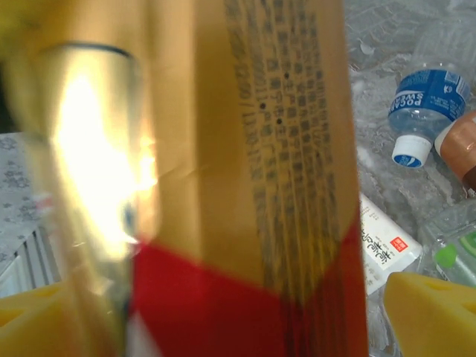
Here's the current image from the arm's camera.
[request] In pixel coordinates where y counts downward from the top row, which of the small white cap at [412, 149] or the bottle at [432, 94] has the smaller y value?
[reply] The bottle
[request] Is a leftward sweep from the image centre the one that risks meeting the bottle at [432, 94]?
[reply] No
